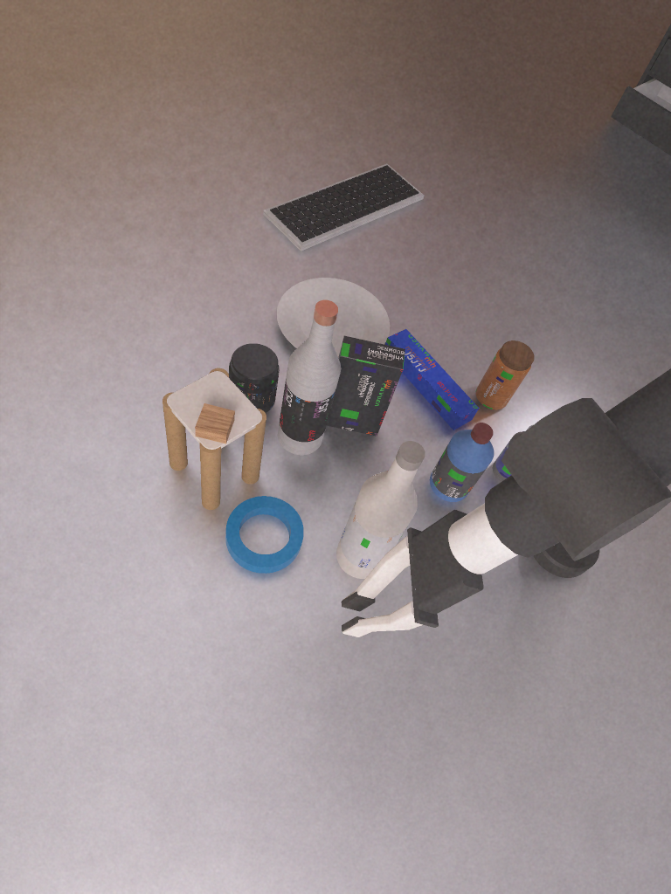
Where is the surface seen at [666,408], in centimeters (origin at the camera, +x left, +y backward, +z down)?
(-23.8, -45.8, -2.8)

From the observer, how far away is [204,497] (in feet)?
3.08

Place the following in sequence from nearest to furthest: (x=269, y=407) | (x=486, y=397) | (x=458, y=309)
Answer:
(x=269, y=407) → (x=486, y=397) → (x=458, y=309)

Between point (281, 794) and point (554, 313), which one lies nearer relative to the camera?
point (281, 794)

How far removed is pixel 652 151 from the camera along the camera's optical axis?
1.75 m

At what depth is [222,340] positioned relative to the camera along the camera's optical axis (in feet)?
3.77

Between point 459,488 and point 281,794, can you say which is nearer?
point 281,794

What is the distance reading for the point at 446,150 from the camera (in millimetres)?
1588

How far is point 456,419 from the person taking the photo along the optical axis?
1103 mm

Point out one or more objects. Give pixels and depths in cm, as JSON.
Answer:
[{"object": "bottle", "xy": [381, 513], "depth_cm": 78.6}]

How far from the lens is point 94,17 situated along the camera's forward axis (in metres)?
1.66

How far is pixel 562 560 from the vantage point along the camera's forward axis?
98.1 cm

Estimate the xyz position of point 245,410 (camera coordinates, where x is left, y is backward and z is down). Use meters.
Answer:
(0.123, -0.874, -0.050)

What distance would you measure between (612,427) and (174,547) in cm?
66.5

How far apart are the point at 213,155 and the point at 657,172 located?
1163mm

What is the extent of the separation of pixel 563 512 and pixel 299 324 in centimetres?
83.7

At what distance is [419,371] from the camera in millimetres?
1134

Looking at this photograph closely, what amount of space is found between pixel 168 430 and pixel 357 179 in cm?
84.1
